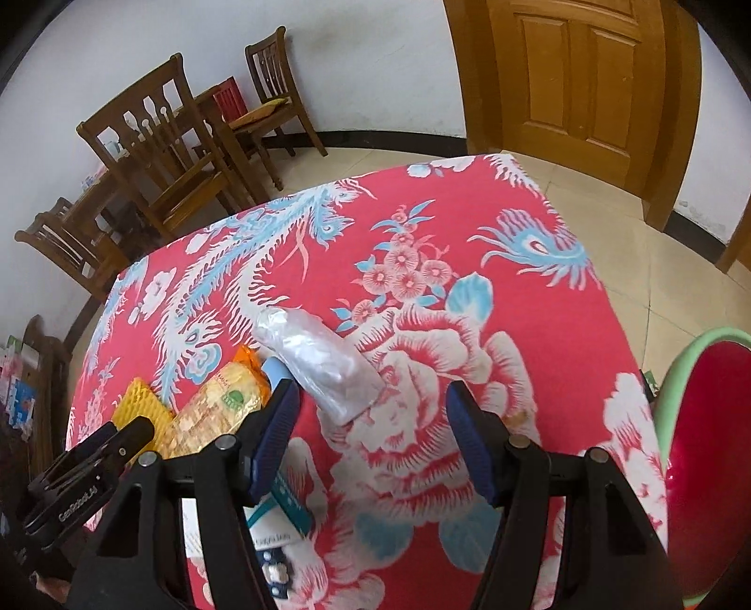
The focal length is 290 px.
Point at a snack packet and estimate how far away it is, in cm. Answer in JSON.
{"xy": [220, 413], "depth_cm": 13.3}
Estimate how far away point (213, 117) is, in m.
0.855
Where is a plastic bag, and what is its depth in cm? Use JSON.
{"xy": [324, 361], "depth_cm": 12.8}
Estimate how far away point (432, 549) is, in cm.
9.3
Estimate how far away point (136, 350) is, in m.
0.219
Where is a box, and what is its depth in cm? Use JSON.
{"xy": [281, 512], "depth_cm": 9.5}
